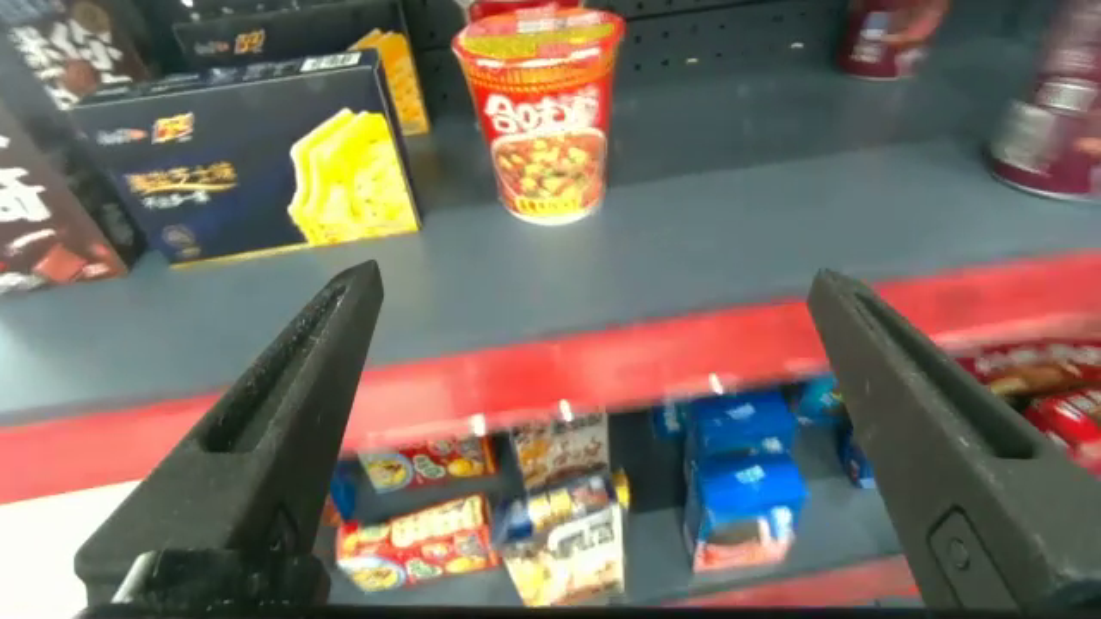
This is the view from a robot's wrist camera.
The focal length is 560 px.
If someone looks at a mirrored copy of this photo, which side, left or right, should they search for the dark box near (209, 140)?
right
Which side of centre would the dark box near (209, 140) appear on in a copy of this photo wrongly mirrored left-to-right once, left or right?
right
